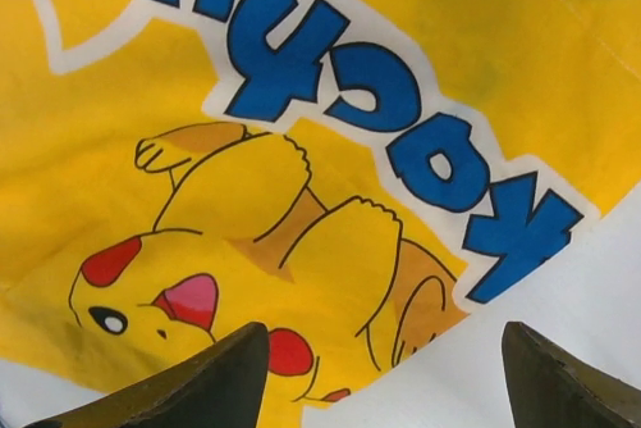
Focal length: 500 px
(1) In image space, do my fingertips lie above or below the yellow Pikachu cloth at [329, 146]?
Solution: below
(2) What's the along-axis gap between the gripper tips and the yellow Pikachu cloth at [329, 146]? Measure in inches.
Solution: approx. 4.2 inches
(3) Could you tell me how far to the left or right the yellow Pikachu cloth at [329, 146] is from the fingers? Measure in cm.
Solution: 2.7 centimeters to the left
